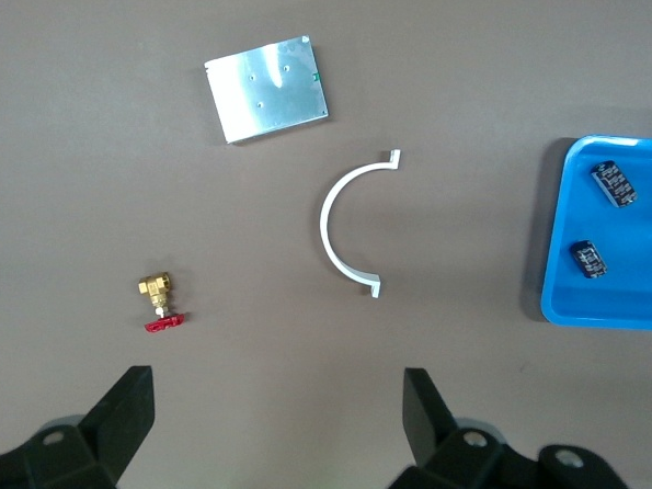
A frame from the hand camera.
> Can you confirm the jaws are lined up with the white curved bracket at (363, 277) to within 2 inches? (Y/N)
N.
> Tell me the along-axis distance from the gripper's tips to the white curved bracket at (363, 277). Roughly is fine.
About 16 inches.
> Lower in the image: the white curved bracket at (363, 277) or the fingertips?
The fingertips.
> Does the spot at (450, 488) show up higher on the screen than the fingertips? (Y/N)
N.
